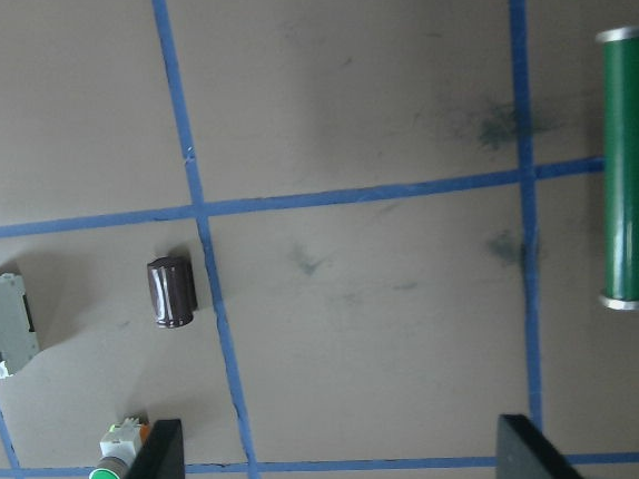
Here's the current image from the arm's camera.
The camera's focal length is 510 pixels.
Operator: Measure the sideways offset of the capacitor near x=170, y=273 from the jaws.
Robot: Left: 10.8 cm
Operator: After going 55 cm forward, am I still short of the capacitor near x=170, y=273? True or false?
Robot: False
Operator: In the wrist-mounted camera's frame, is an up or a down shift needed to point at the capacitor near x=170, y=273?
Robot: Up
